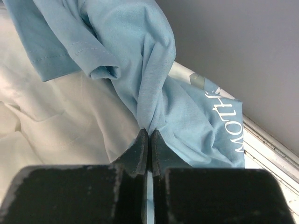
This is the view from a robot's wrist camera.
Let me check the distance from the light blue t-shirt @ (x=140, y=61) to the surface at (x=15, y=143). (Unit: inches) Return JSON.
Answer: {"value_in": 5.5}
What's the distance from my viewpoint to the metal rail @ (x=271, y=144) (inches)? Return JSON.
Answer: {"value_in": 12.7}
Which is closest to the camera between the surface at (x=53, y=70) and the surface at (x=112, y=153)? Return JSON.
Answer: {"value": "surface at (x=53, y=70)"}
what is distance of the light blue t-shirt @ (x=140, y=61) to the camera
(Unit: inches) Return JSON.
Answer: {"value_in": 6.0}
